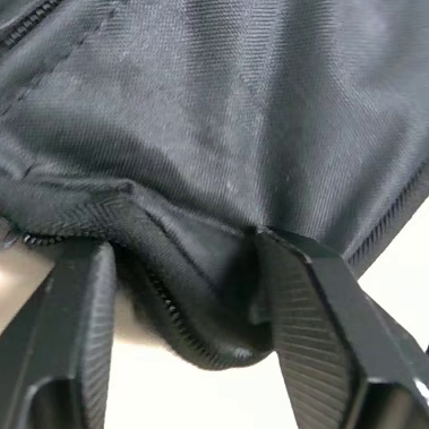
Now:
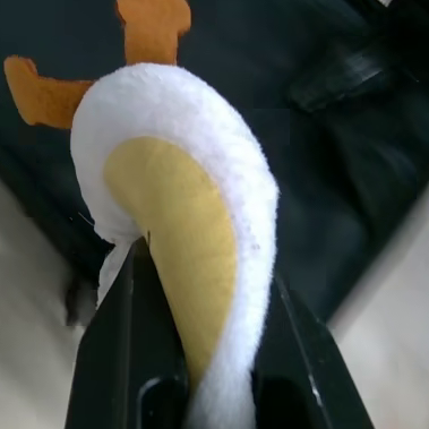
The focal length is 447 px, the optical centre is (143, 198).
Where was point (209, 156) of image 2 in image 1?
moved
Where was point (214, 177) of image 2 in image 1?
moved
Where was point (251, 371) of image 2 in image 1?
moved
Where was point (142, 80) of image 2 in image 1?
moved
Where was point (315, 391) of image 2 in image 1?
on the gripper
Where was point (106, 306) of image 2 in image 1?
on the gripper
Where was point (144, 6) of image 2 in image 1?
out of view
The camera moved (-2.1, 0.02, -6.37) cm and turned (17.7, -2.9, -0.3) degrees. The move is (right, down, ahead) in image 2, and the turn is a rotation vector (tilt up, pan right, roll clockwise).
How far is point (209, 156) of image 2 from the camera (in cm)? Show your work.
Match in image 1: it moved, so can't triangulate
Depth ≈ 6.2 cm
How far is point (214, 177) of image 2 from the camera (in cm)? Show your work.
Match in image 1: it moved, so can't triangulate
Depth ≈ 6.1 cm
